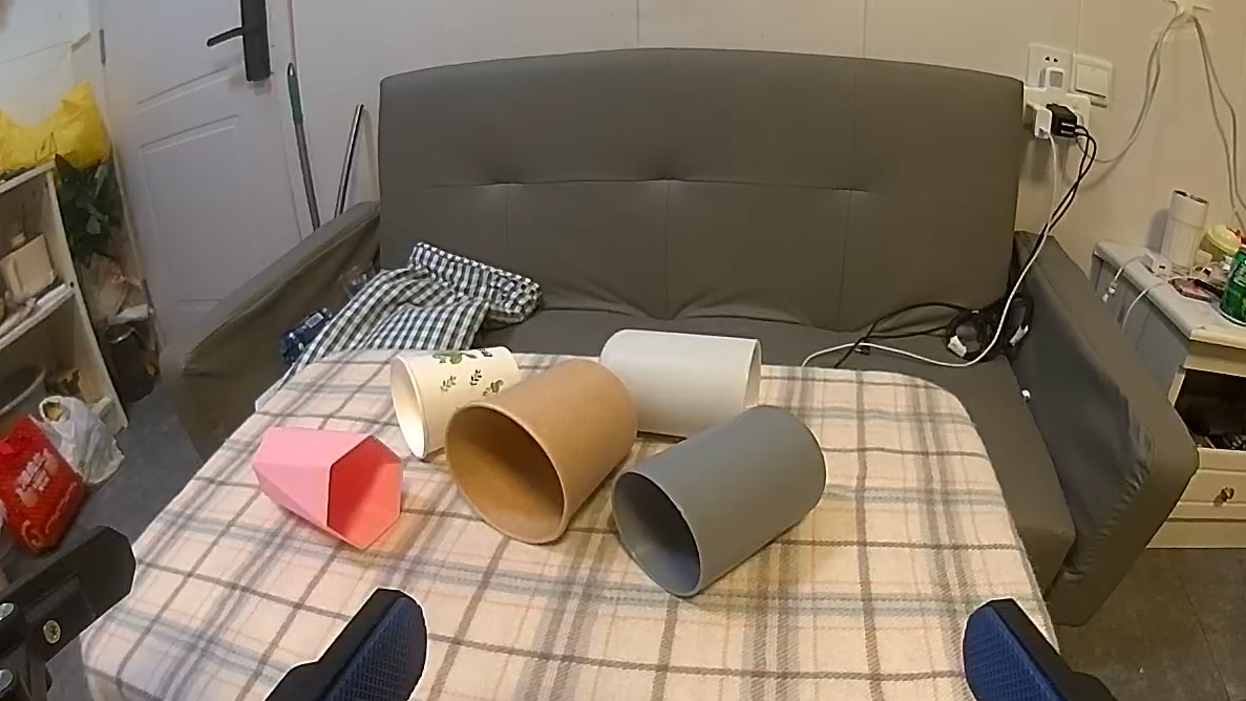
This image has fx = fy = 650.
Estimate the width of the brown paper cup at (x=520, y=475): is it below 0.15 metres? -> Yes.
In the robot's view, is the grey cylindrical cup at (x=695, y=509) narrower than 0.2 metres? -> Yes.
